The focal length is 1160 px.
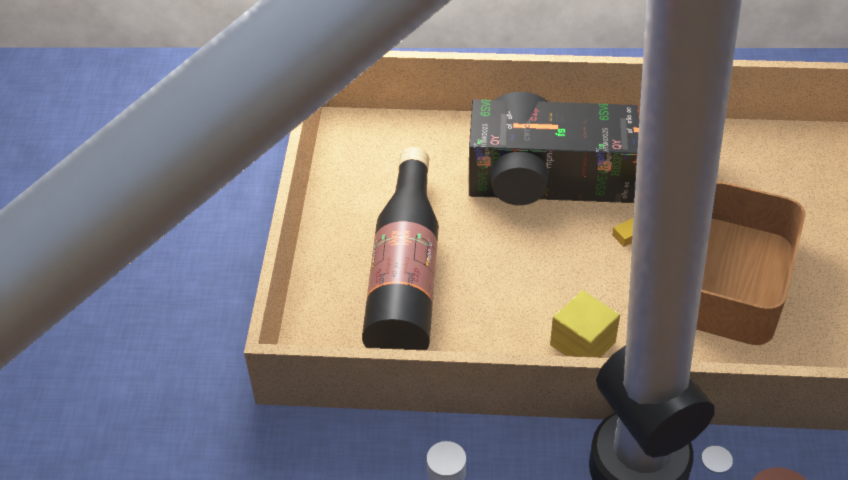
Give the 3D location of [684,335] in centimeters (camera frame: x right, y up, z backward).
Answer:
(17.7, -6.5, -78.8)

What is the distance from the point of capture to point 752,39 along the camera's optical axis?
1.458m

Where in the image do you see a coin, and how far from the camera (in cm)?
[717,459], 96.7 cm

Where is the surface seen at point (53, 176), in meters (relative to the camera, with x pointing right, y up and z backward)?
(-0.142, 0.024, -0.444)

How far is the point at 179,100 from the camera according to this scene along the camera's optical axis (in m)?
0.441

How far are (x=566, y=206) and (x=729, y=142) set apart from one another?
20.0cm

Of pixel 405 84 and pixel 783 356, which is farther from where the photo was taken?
pixel 405 84

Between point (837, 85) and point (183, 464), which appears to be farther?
point (837, 85)

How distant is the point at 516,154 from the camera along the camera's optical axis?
112.3 centimetres

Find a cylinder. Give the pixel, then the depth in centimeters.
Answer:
[446, 462], 94.7 centimeters

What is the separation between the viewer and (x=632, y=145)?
44.16 inches

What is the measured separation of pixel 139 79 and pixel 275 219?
0.356m

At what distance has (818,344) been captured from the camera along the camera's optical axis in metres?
1.043

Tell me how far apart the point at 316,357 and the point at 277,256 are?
0.124 metres

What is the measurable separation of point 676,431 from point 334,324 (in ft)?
1.137

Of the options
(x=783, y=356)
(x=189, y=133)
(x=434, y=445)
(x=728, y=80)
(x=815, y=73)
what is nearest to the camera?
(x=189, y=133)

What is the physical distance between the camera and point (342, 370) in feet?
3.181

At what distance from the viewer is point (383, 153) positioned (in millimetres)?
1222

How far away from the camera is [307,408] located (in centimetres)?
101.2
